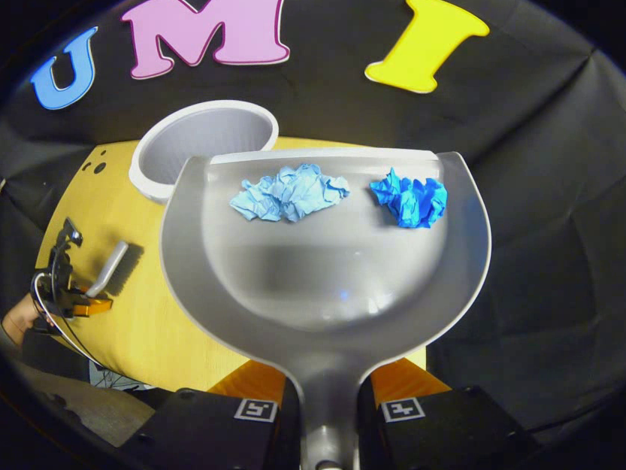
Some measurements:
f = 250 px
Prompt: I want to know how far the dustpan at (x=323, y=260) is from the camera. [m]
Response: 0.153 metres.

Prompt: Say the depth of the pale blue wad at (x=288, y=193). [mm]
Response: 158 millimetres.

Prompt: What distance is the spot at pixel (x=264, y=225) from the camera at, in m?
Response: 0.163 metres.

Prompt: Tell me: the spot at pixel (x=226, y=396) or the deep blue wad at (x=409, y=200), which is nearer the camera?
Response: The spot at pixel (x=226, y=396).

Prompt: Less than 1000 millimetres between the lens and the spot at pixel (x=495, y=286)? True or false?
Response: True.

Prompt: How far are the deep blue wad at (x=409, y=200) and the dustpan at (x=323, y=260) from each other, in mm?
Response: 71 millimetres.

